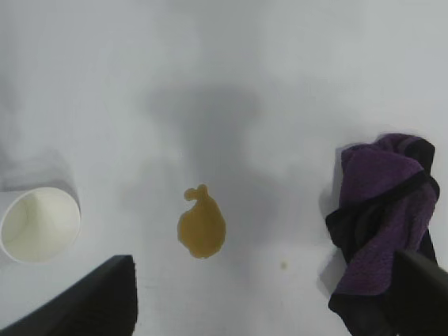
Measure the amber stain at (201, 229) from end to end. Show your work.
Actual size ≈ 5.6 cm
Opposite edges: (184, 192), (213, 255)
Size in pixels = sqrt((213 - 184)^2 + (255 - 192)^2) = 69 px
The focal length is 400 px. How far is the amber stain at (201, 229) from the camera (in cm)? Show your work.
Distance from the camera = focal length * actual size / size in pixels = 400 * 5.6 / 69 = 32.5 cm
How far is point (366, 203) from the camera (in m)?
0.253
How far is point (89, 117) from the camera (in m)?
0.374
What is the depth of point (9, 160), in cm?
40.1
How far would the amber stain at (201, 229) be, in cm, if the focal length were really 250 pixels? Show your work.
Distance from the camera = focal length * actual size / size in pixels = 250 * 5.6 / 69 = 20.3 cm
